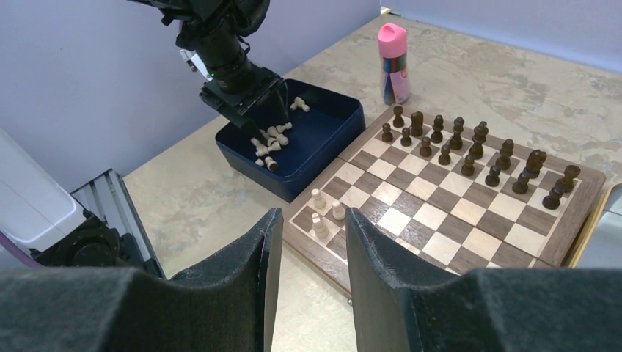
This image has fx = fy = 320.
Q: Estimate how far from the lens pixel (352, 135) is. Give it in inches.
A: From where the picture was taken, pixel (352, 135) is about 19.0in away.
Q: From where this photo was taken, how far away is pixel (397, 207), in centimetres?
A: From where the picture was taken, pixel (397, 207) is about 39.0cm away.
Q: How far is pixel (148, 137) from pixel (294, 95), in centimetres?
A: Going straight from pixel (148, 137) to pixel (294, 95) covers 30.4cm.
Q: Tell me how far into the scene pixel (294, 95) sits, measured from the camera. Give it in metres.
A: Pixel (294, 95) sits 0.598m from the camera.
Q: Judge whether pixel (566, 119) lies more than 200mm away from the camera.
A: Yes
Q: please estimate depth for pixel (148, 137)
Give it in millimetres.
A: The distance from the camera to pixel (148, 137) is 630mm.
